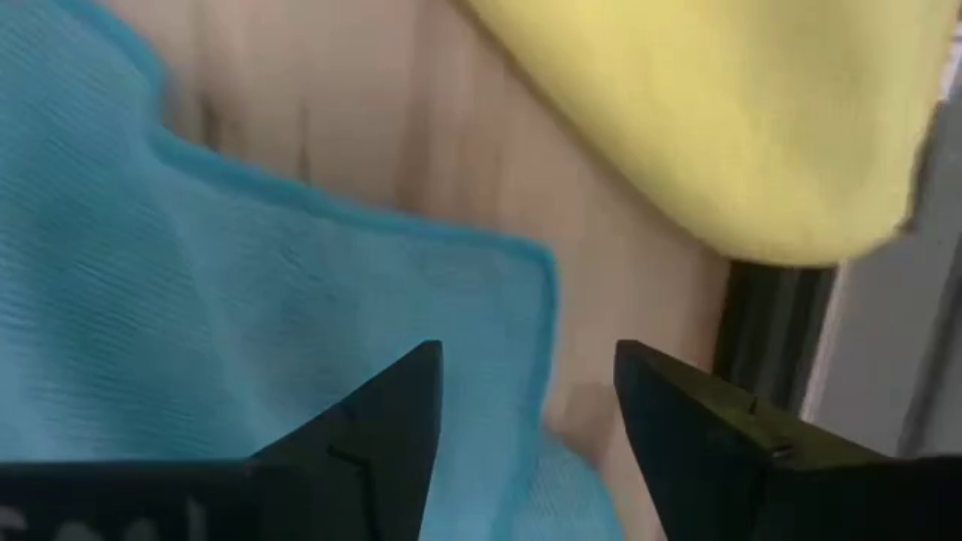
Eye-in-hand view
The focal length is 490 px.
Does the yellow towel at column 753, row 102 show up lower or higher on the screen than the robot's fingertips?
In the picture, the yellow towel at column 753, row 102 appears higher than the robot's fingertips.
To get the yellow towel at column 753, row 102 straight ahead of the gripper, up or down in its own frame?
Move the gripper up.
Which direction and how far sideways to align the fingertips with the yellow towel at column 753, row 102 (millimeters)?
56 millimeters right.
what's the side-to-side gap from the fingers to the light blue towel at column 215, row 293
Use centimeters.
7.8 centimeters left or so.
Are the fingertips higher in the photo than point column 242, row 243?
No.
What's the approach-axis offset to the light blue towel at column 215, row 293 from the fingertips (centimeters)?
1.7 centimeters in the pointing direction.
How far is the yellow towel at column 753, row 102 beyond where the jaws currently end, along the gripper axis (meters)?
0.031 meters more.
